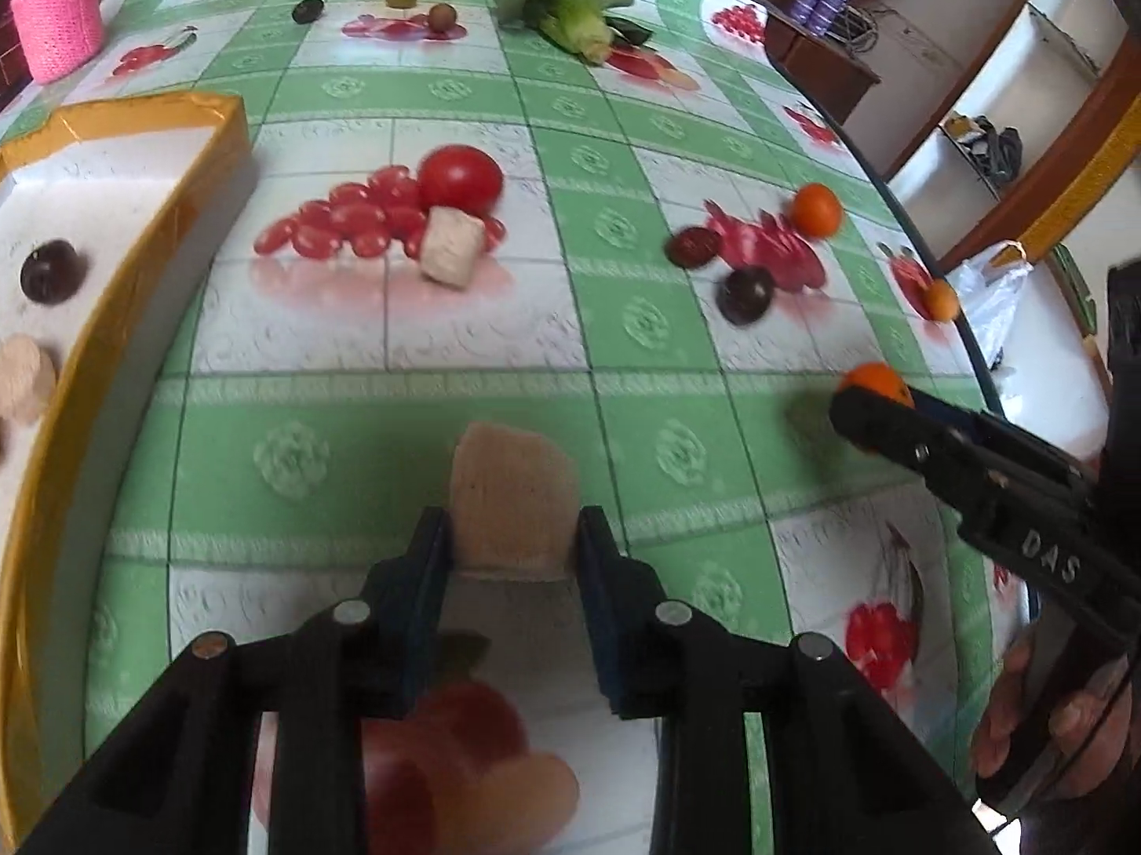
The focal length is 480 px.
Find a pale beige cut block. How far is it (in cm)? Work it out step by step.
Position in the image: (515, 484)
Edges: (504, 577), (523, 431)
Apparent size = √((523 − 504)² + (577 − 431)²) = 147 px
Actual size ≈ 3.3 cm
Distance from the camera = focal length × actual size / apparent size = 480 × 3.3 / 147 = 10.8 cm
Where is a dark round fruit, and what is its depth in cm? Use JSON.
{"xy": [745, 292], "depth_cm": 17.6}
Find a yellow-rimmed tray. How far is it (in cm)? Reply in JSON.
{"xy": [144, 183], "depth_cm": 15.5}
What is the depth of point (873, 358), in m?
0.209
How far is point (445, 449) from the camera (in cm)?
13.9
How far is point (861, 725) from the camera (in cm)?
4.4
